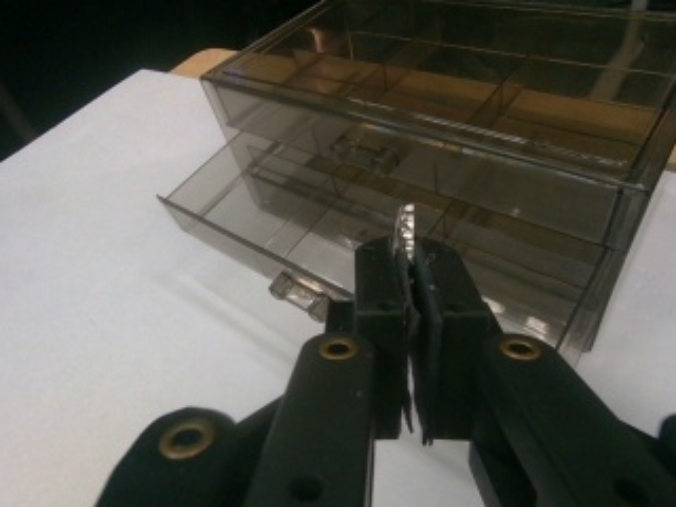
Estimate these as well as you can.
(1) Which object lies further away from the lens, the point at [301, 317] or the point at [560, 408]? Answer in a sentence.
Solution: Ranking the point at [301, 317] and the point at [560, 408] by depth, the farther comes out as the point at [301, 317].
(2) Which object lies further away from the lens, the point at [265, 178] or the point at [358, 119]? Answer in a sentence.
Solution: Ranking the point at [265, 178] and the point at [358, 119] by depth, the farther comes out as the point at [265, 178].
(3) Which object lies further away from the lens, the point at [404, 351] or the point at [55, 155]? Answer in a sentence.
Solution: Ranking the point at [404, 351] and the point at [55, 155] by depth, the farther comes out as the point at [55, 155].
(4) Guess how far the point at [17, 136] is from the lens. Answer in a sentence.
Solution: The point at [17, 136] lies at roughly 46.6 inches from the camera.
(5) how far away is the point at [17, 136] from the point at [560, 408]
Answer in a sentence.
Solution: The vector from the point at [560, 408] to the point at [17, 136] has a length of 56.6 inches.
